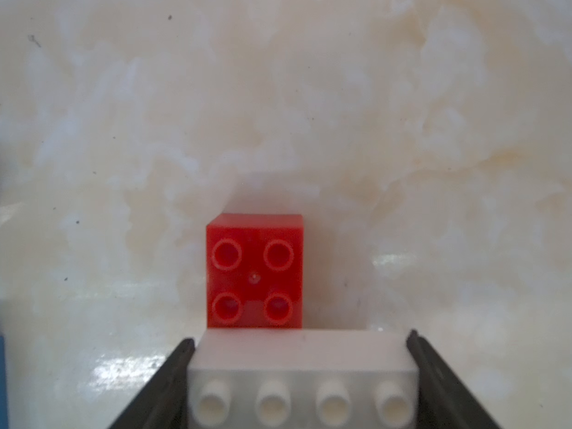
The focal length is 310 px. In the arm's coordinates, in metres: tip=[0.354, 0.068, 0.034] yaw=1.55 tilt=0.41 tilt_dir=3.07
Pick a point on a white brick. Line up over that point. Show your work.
White brick: pixel (302, 398)
Where the gripper would land: (304, 363)
Offset right in the picture: about -0.001 m
Offset up in the picture: about 0.005 m, ignoring height (the point only appears below the landing spot because of the viewpoint)
Picture right, in the arm's axes = (cos(yaw), sin(yaw)) = (cos(1.55), sin(1.55)) = (0.021, 1.000)
Picture up, in the arm's axes = (-sin(yaw), cos(yaw)) = (-1.000, 0.021)
Move = offset right * picture right + offset up * picture up = -0.001 * (0.021, 1.000) + 0.005 * (-1.000, 0.021) = (-0.005, -0.001) m
Goal = tip + move = (0.354, 0.068) + (-0.005, -0.001) = (0.349, 0.067) m
Length of the move = sqrt((-0.005)^2 + (-0.001)^2) = 0.005 m
Lined up already (within 0.02 m)? 0.005 < 0.02, so yes
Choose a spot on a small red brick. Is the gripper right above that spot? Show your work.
Small red brick: pixel (255, 271)
Where the gripper would land: (304, 363)
Offset right in the picture: about -0.016 m
Offset up in the picture: about 0.027 m
Picture right, in the arm's axes = (cos(yaw), sin(yaw)) = (cos(1.55), sin(1.55)) = (0.021, 1.000)
Picture up, in the arm's axes = (-sin(yaw), cos(yaw)) = (-1.000, 0.021)
Move = offset right * picture right + offset up * picture up = -0.016 * (0.021, 1.000) + 0.027 * (-1.000, 0.021) = (-0.027, -0.015) m
Goal = tip + move = (0.354, 0.068) + (-0.027, -0.015) = (0.327, 0.053) m
Length of the move = sqrt((-0.027)^2 + (-0.015)^2) = 0.031 m
Lined up (within 0.02 m)? 0.031 >= 0.02, so no
